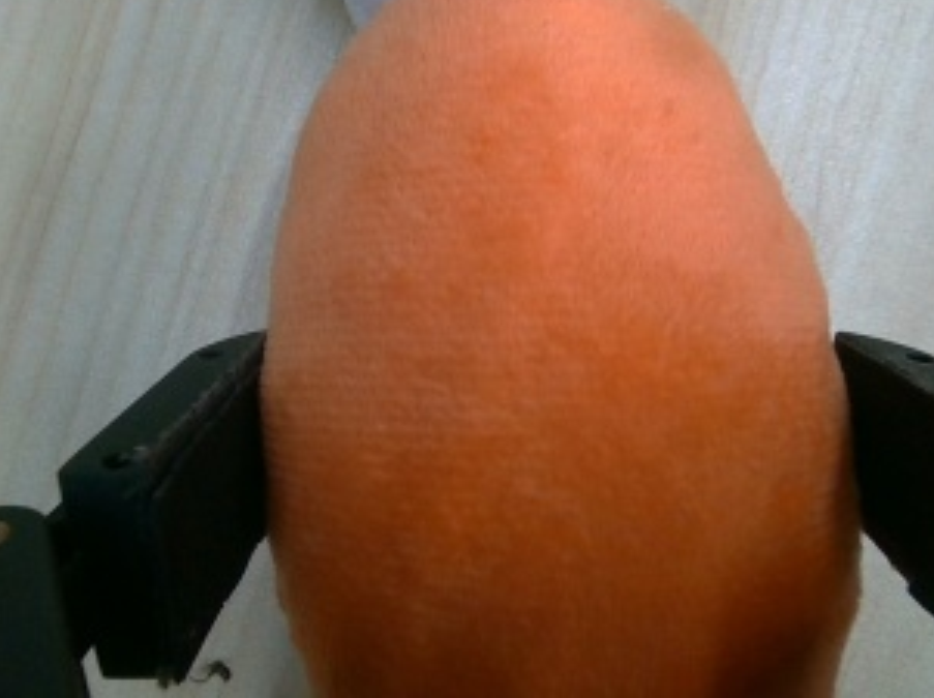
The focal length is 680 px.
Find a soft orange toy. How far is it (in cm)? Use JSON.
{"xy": [563, 516], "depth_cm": 5.9}
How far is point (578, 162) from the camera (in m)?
0.062
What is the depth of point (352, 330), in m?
0.065
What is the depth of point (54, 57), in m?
0.114
